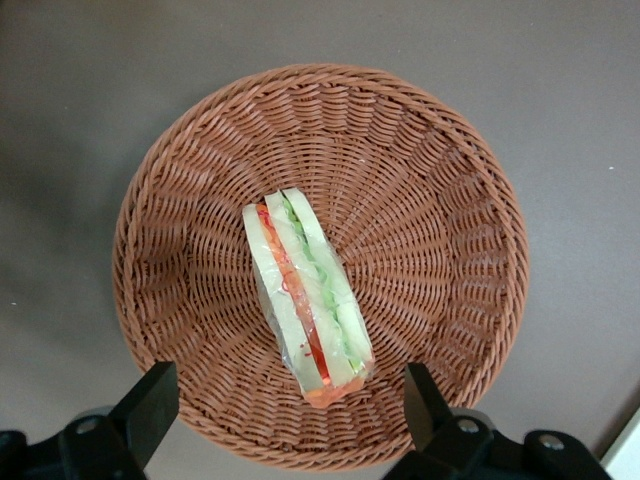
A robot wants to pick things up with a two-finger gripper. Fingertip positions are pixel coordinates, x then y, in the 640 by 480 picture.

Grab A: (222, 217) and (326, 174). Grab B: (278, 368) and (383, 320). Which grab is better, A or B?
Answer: B

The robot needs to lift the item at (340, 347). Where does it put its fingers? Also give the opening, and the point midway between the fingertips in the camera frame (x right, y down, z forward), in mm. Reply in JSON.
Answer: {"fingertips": [[278, 371], [374, 303]], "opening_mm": 72, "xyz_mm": [2, 56, 232]}

